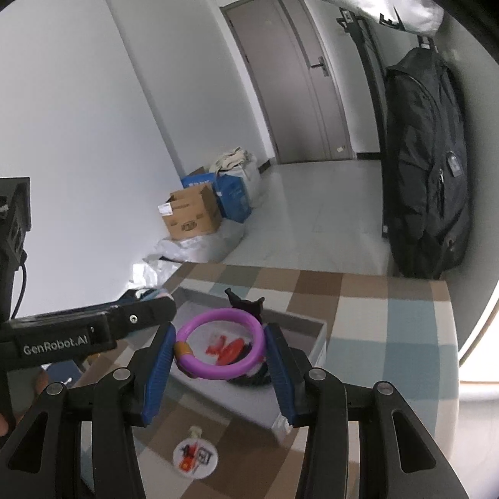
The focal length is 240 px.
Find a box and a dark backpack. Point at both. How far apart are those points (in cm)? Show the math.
Box: pixel (191, 213), depth ≈ 117.3 cm
Dark backpack: pixel (411, 201), depth ≈ 30.6 cm
Offset across the image ≈ 50.6 cm
Depth offset = 117.3 - 30.6 = 86.7 cm
Total distance = sqrt(offset across the image^2 + depth offset^2) = sqrt(50.6^2 + 86.7^2) = 100.4 cm
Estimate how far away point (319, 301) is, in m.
0.277
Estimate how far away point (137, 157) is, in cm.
111.9
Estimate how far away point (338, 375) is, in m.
0.191
